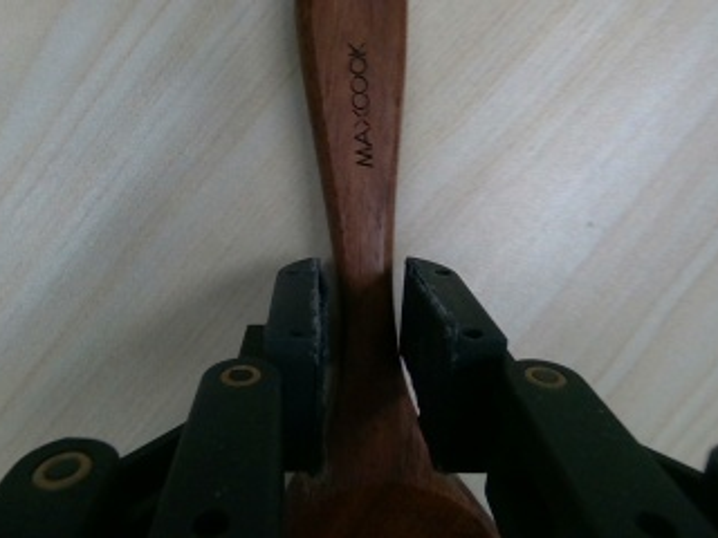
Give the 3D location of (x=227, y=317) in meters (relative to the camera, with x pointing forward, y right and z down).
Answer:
(0.116, -0.032, 0.012)

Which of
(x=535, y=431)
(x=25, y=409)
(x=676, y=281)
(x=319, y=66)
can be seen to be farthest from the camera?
(x=676, y=281)

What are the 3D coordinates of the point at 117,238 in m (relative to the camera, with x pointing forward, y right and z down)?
(0.110, -0.057, -0.007)

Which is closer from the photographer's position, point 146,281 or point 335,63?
point 335,63

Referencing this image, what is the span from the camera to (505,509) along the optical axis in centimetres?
7.1

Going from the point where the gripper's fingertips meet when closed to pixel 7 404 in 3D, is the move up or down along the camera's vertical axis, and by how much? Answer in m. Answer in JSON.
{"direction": "down", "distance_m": 0.025}

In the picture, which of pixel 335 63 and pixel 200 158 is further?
pixel 200 158

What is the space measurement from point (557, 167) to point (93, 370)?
124mm

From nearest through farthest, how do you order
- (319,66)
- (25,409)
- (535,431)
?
(535,431), (319,66), (25,409)

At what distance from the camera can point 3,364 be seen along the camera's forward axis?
108 mm

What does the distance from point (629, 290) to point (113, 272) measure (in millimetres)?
129

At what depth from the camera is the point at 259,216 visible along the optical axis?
0.115 metres

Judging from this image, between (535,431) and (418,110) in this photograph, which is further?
(418,110)

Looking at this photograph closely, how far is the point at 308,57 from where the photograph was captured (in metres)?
0.089

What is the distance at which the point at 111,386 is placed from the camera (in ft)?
0.370

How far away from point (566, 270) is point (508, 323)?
0.020 metres

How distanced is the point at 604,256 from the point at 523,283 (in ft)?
0.073

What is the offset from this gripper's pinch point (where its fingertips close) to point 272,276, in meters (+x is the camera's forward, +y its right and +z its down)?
(0.003, -0.022, -0.006)

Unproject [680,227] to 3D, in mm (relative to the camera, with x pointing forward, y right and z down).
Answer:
(132, 83, -11)

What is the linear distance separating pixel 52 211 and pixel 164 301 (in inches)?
1.29

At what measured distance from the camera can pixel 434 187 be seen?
0.397ft

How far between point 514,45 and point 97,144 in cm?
10.2

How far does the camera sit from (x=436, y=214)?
122 millimetres

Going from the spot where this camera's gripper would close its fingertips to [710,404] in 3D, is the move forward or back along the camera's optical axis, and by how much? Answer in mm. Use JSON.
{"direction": "forward", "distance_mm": 24}

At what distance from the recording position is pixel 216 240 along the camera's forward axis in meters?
0.114

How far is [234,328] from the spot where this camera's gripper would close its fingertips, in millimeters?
32

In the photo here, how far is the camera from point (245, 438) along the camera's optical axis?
57 mm
